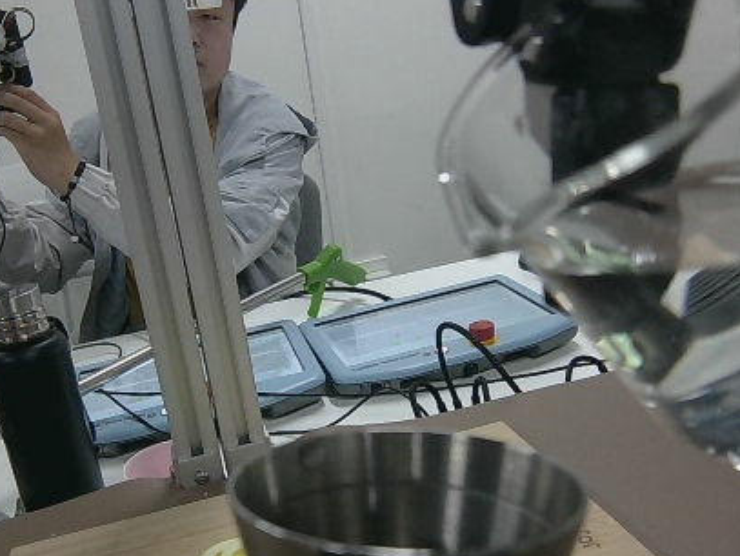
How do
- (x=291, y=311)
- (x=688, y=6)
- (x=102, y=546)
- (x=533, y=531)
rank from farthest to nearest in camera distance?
(x=291, y=311) > (x=102, y=546) > (x=533, y=531) > (x=688, y=6)

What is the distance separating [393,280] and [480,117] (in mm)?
1163

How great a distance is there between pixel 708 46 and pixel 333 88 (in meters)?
2.412

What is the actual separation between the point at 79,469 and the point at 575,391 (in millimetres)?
415

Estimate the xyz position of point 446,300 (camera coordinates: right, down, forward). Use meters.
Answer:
(0.099, 0.030, 1.110)

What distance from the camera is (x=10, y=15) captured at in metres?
1.089

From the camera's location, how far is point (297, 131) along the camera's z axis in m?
1.402

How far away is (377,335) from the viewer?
3.389 feet

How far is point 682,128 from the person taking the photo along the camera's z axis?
11.3cm

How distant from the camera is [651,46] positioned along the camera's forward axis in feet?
0.393

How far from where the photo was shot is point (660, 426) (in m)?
0.581

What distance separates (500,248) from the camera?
0.135 meters

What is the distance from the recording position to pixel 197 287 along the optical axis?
53.5 centimetres

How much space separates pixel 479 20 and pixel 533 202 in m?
0.043

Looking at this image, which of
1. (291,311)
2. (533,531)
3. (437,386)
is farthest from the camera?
(291,311)

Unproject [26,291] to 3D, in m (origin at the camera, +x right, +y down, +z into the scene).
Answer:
(-0.283, 0.011, 0.685)

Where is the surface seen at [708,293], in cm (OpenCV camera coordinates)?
(4.4, 0.2, 11.4)

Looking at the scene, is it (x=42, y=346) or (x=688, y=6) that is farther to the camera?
(x=42, y=346)

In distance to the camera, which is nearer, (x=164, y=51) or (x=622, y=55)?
(x=622, y=55)

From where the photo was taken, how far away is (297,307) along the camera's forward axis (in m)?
1.191

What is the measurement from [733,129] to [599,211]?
2.0 centimetres

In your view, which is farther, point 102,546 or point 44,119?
point 44,119
